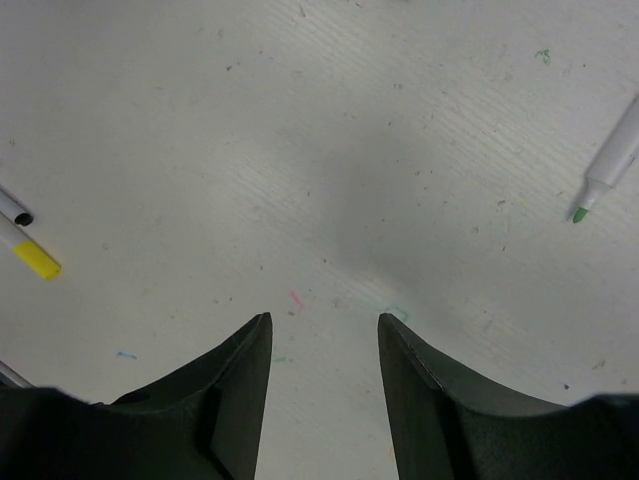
Is the distance from the camera to the spot at pixel <87, 388> greater than the distance to the spot at pixel <510, 337>?
A) Yes
B) No
A)
Tell me the distance from the viewpoint to the spot at pixel <26, 76>.
A) 244 millimeters
B) 818 millimeters
C) 447 millimeters
A)
Which one is more in the foreground, the spot at pixel <118, 222> or the spot at pixel <389, 209>?
A) the spot at pixel <118, 222>
B) the spot at pixel <389, 209>
B)
Would the spot at pixel <210, 32> be more than 100 millimeters from the camera in this shot?
A) Yes
B) No
A)
Estimate the distance that separates the spot at pixel <389, 209> and the spot at pixel <210, 32>.
A) 137 millimeters
B) 273 millimeters
A)
